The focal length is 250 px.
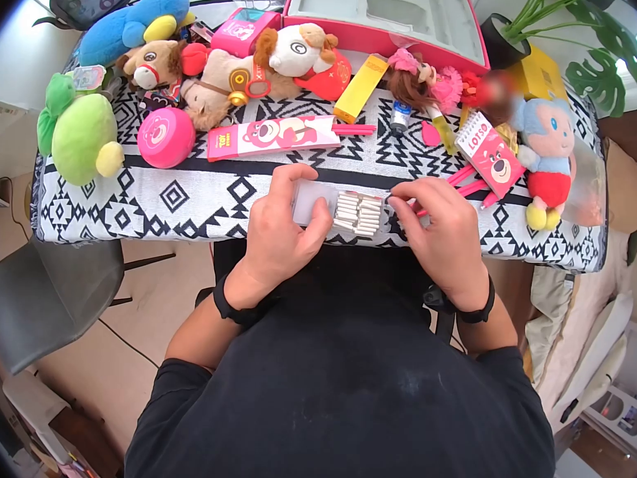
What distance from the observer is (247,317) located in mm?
329

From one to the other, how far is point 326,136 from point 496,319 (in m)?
0.352

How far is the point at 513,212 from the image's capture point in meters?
0.347

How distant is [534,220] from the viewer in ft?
1.085

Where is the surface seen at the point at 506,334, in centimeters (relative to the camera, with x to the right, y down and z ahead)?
(30.0, 15.3, 30.1)

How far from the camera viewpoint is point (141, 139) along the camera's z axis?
0.247 metres

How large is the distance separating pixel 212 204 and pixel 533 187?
0.522 meters

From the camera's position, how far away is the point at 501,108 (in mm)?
309

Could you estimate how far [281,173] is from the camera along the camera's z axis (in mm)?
242

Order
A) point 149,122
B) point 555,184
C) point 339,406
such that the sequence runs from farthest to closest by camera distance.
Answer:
point 555,184, point 149,122, point 339,406

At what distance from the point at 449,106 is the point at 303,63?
0.699 feet

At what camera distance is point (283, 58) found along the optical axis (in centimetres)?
23.5

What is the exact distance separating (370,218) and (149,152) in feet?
0.984

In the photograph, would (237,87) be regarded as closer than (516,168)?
Yes

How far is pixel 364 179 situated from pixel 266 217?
6.07 inches

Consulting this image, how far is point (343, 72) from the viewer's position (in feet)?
0.934

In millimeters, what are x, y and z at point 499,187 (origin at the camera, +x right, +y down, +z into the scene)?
(284, -82, 318)

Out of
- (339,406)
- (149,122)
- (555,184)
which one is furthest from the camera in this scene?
(555,184)

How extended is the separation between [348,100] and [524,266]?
39.57 inches

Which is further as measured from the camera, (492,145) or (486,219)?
(486,219)

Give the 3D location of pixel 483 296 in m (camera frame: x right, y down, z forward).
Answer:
(0.201, 0.070, 0.256)

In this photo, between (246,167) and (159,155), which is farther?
(246,167)

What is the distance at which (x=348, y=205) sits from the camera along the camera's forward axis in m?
0.322
